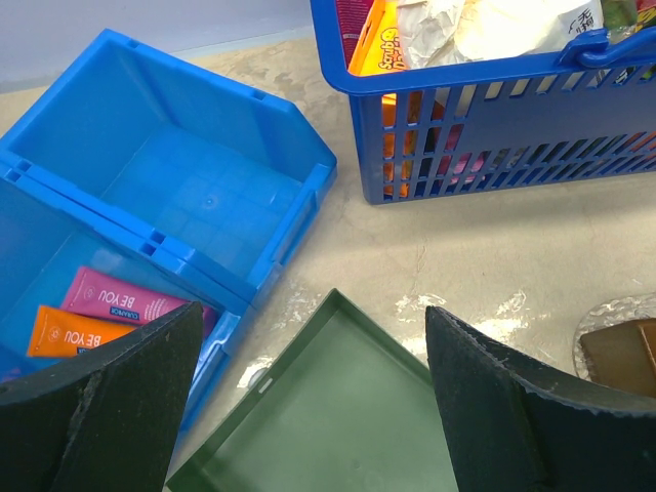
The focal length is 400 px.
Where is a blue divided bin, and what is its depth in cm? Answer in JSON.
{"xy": [206, 196], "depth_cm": 42.0}
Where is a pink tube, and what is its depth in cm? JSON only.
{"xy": [116, 297], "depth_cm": 36.1}
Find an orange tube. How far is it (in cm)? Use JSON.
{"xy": [71, 330], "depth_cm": 35.3}
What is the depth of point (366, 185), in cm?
35.9
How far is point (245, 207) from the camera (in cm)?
41.3
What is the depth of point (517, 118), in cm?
27.4
